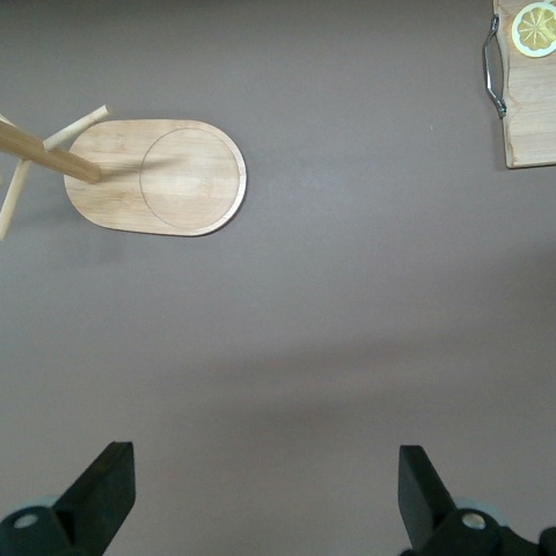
Input: Alignment to the rack at (172, 175), two components please: lateral and vertical.
Output: Left: 13.9 centimetres, up: 15.7 centimetres
Input: How far ahead along the tool axis is the rack at (172, 175) from the TCP?
Output: 38.5 centimetres
